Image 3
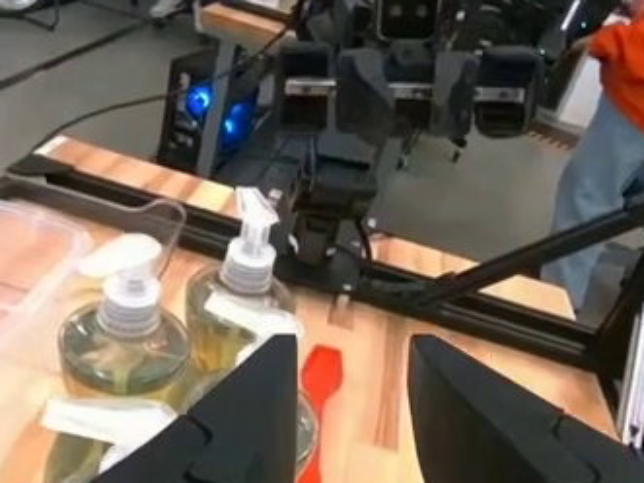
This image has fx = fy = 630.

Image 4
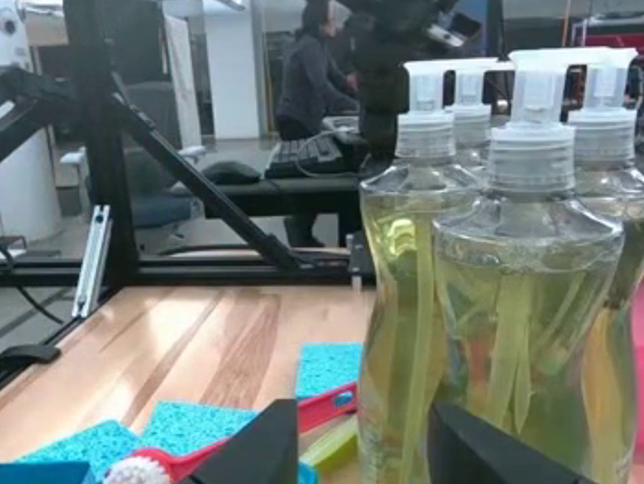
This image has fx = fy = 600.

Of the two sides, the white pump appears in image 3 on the left.
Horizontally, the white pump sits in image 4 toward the right.
